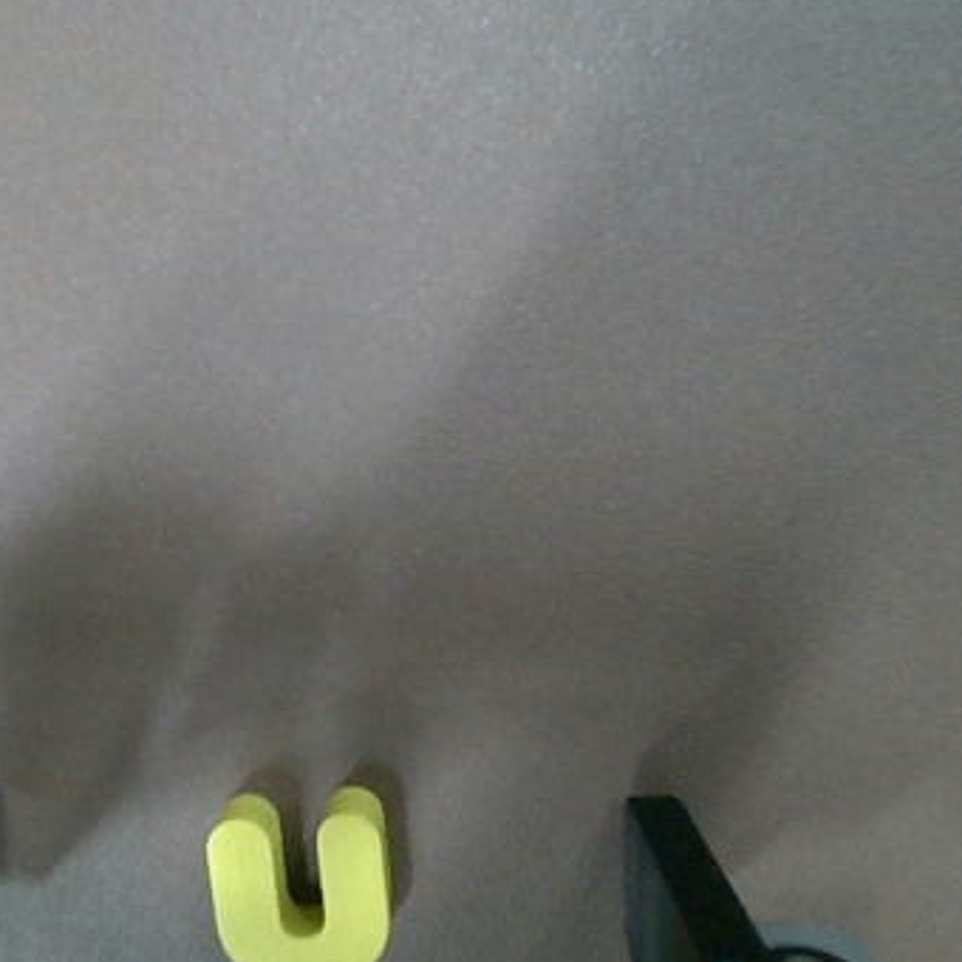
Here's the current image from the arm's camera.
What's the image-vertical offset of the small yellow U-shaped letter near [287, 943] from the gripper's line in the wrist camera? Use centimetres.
0.8 cm down

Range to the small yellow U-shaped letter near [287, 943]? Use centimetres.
14.5 cm

